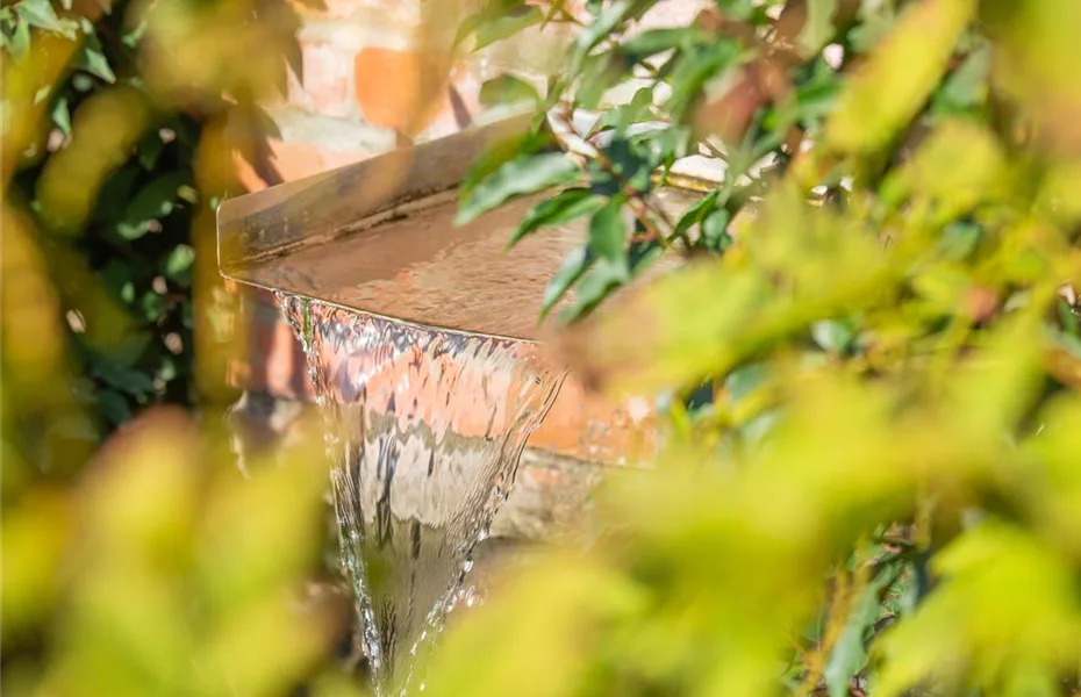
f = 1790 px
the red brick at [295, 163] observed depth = 59.2in
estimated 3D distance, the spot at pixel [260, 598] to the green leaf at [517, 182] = 16.1in
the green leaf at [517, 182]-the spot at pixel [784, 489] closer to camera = the spot at pixel [784, 489]
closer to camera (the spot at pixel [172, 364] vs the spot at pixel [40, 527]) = the spot at pixel [40, 527]
